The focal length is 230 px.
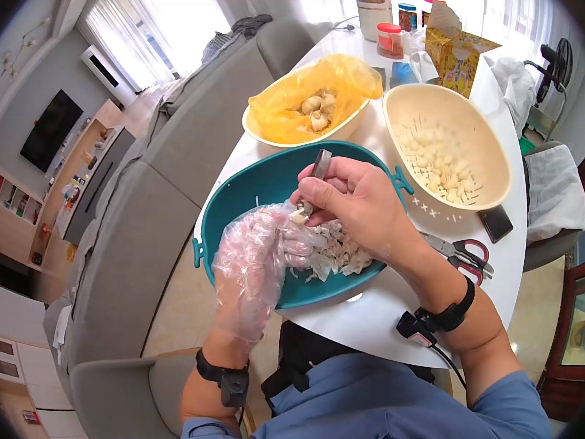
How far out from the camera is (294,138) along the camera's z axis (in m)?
0.413

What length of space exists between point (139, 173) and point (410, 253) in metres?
1.173

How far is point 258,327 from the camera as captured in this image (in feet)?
0.770

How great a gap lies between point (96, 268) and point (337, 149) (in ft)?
3.754

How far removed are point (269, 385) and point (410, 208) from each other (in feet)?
1.752

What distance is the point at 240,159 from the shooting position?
0.553 metres

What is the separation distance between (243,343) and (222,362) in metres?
0.044

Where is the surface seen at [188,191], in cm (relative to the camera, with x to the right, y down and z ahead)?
(-57.1, -15.7, 115.1)

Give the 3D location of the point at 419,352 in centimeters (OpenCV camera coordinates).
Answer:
(21.8, 22.6, 29.0)

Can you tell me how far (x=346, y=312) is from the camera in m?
0.358

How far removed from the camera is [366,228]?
7.80 inches

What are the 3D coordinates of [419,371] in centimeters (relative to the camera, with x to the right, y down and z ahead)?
(30.4, 35.7, 38.1)

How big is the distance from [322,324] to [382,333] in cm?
10.7

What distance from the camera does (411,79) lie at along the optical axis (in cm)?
45.2

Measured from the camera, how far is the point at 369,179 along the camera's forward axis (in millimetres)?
211

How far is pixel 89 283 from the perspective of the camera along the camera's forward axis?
0.731 meters

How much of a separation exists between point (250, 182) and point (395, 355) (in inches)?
15.26

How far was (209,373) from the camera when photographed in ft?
0.747
